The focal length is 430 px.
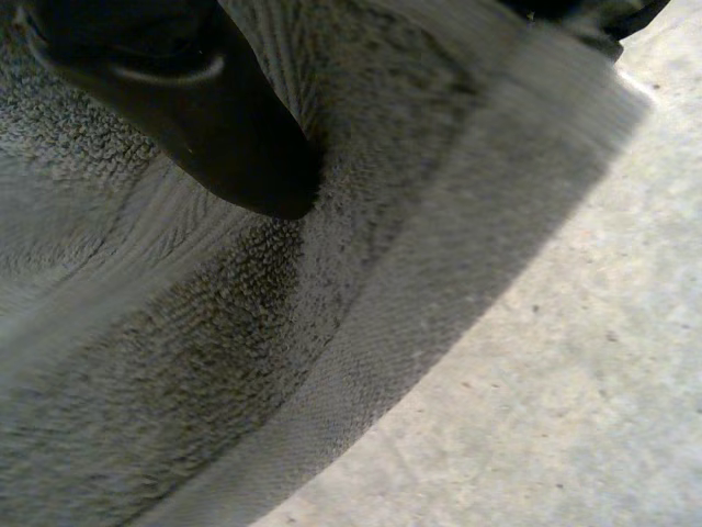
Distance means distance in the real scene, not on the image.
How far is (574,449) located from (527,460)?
0.068 meters

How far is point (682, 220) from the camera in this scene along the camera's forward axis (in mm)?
633

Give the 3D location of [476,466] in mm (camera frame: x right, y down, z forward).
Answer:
(188, 300, 625)

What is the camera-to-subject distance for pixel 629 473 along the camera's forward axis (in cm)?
59.4

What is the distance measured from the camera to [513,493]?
613 mm

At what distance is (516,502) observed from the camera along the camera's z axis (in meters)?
0.610

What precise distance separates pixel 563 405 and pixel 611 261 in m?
0.225

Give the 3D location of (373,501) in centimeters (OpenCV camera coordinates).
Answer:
(3.9, 36.1, 64.2)

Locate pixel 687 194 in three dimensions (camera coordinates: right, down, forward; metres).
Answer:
(0.507, -0.097, 0.638)

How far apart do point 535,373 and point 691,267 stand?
0.894 feet

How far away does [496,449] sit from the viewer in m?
0.624

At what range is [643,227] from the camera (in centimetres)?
64.1

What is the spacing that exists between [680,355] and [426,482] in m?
0.406

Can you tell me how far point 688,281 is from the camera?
620 mm

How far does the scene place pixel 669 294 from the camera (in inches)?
24.46

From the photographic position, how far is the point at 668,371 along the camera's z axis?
1.987 ft

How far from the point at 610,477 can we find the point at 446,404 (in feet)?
0.787

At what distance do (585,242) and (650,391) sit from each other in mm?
229
